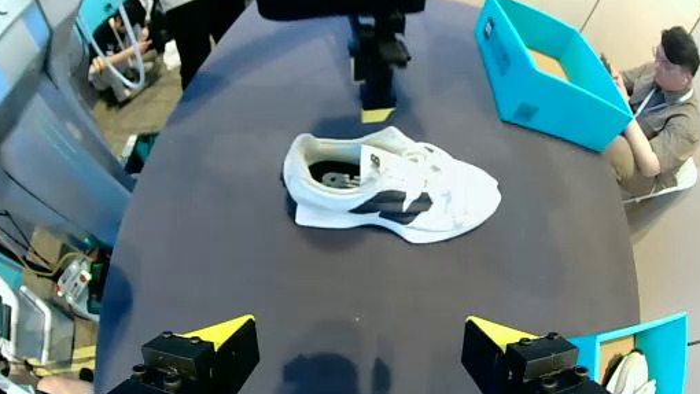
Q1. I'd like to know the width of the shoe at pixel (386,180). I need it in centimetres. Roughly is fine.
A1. The width of the shoe at pixel (386,180) is 12 centimetres.

